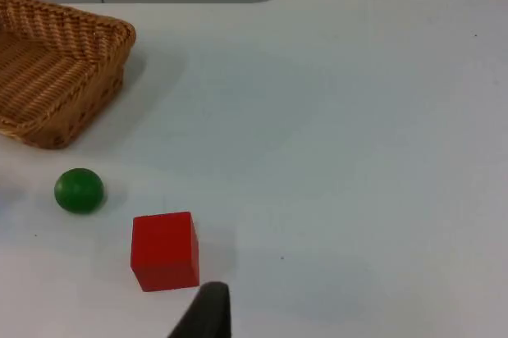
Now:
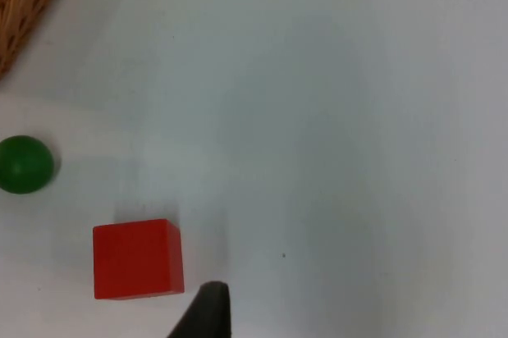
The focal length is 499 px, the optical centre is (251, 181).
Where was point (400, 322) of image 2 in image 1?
[383, 307]
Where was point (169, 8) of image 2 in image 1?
[197, 103]
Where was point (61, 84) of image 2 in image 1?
[113, 148]
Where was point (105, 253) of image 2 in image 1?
[142, 234]
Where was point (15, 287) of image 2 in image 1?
[58, 285]
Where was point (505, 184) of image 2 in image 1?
[458, 207]
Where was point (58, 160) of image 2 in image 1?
[106, 195]
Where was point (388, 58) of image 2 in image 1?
[359, 129]
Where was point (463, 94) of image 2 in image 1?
[418, 150]
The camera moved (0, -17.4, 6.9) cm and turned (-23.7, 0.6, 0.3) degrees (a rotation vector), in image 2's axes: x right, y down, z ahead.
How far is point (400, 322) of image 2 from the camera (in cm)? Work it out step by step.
Same point in image 1: (383, 307)
Lens distortion: small
Corrected for the turn = (383, 307) rotated by (23.7, -0.6, -0.3) degrees = (375, 97)
Shift in y = 97 − 322 = -225 px
Pixels from centre = 97 − 181 = -84 px
Depth = (focal length × move down − pixels from centre × move ahead) / shift = (499 × (-17.4) − (-84) × 6.9) / (-225) = (-8682.6 − (-579.6)) / (-225) = -8103 / (-225) = 36.0 cm
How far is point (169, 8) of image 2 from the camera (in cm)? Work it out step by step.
Same point in image 1: (197, 103)
Lens distortion: small
Corrected for the turn = (197, 103) rotated by (23.7, -0.6, -0.3) degrees = (181, -138)
Shift in y = -138 − 8 = -146 px
Pixels from centre = -138 − 181 = -319 px
Depth = (focal length × move down − pixels from centre × move ahead) / shift = (499 × (-17.4) − (-319) × 6.9) / (-146) = (-8682.6 − (-2201.1)) / (-146) = -6481.5 / (-146) = 44.4 cm
